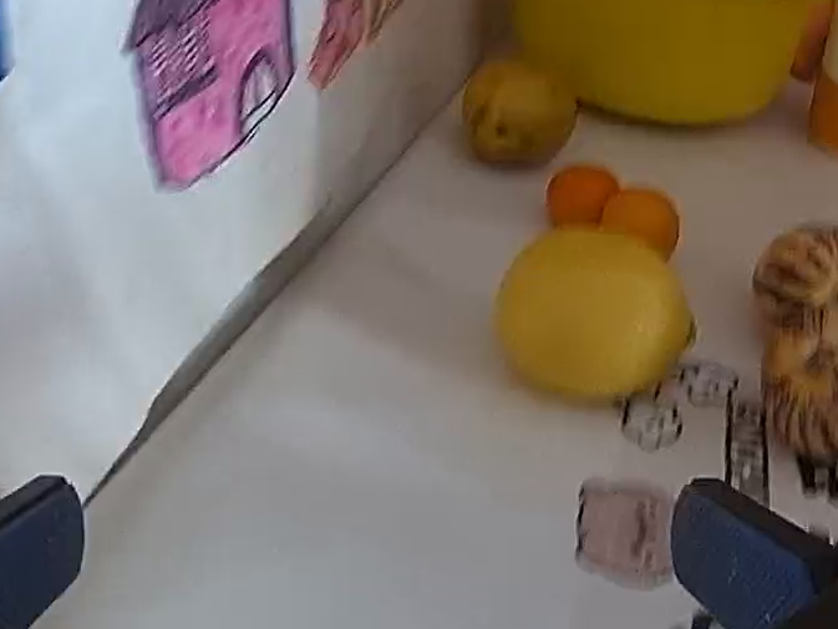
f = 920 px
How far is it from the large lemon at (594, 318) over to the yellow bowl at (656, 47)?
about 232 millimetres
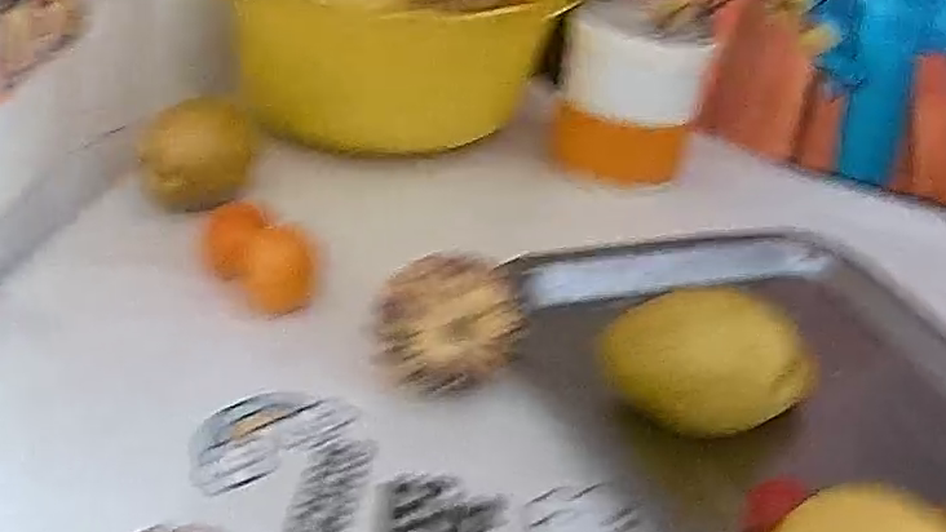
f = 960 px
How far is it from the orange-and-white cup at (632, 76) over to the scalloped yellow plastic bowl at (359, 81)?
about 143 millimetres
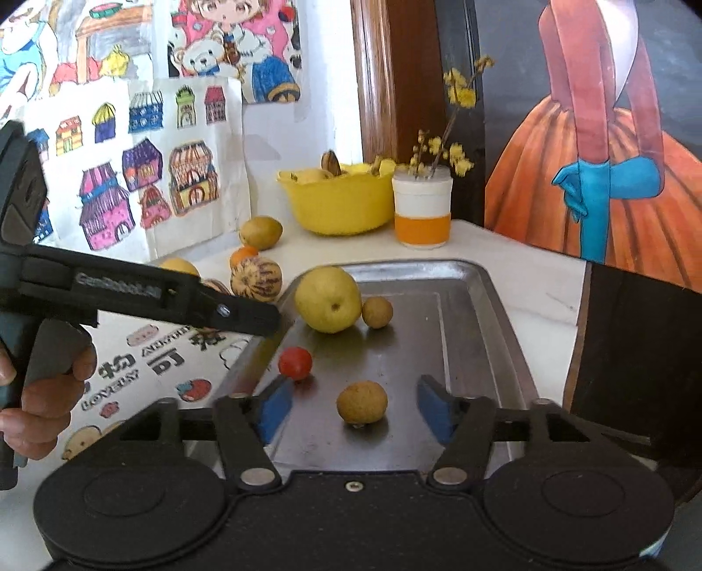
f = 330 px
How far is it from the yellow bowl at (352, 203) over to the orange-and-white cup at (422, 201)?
about 101 millimetres
